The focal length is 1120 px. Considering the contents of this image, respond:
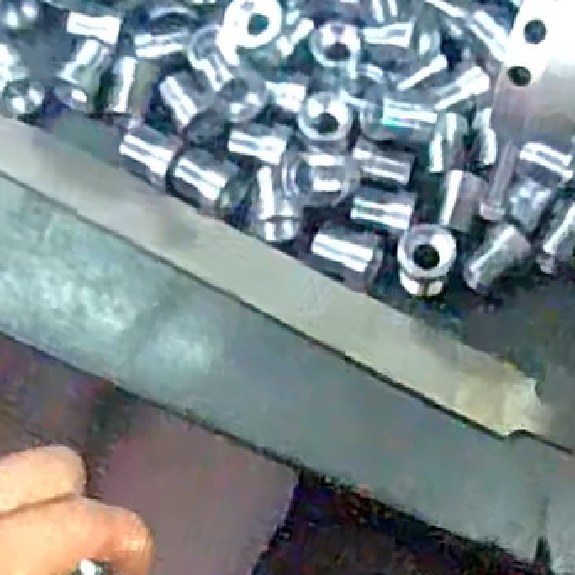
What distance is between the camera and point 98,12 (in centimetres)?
45.3

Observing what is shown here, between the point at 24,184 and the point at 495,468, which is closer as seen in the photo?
the point at 495,468

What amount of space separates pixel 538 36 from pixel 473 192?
0.168 meters

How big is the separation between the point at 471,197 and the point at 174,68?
0.410ft

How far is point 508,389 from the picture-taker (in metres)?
0.385

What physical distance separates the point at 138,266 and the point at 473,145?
5.26 inches

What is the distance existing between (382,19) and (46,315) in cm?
16.5

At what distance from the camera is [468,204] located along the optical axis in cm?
40.7

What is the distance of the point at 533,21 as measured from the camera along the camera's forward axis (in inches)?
9.46

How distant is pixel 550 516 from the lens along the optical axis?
0.371m

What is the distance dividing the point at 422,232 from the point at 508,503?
0.100 meters

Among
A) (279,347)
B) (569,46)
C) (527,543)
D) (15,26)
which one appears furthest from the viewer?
(15,26)

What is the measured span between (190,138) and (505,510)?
178 millimetres

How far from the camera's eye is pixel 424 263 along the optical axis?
1.321ft

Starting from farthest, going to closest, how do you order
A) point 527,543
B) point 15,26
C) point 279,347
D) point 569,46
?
point 15,26 → point 279,347 → point 527,543 → point 569,46

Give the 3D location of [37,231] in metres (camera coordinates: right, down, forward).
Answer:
(-0.094, -0.021, 0.431)

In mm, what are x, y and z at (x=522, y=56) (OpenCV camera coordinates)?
(51, -50, 244)

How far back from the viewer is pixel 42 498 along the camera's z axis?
0.997ft

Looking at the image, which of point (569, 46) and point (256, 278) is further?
point (256, 278)

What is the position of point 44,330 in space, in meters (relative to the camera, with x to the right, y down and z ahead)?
(-0.088, 0.016, 0.414)

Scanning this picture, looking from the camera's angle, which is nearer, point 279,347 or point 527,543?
point 527,543

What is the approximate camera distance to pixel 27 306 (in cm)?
41.9

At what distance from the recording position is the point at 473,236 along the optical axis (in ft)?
1.330
